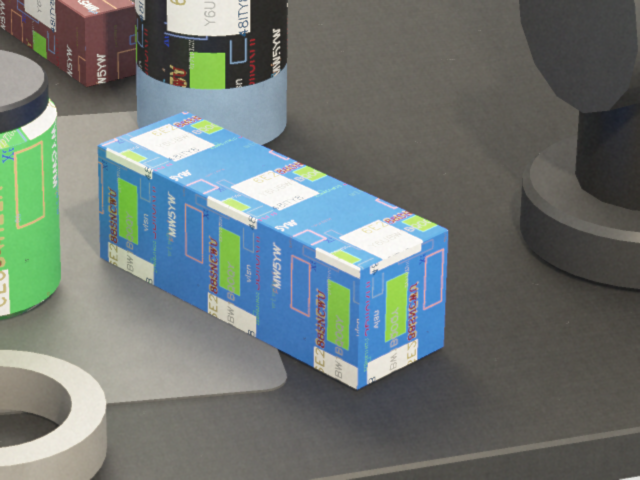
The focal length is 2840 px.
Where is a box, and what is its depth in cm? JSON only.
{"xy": [273, 247], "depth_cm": 140.8}
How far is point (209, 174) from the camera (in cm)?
145.6
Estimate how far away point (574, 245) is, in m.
1.496
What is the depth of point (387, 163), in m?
1.630
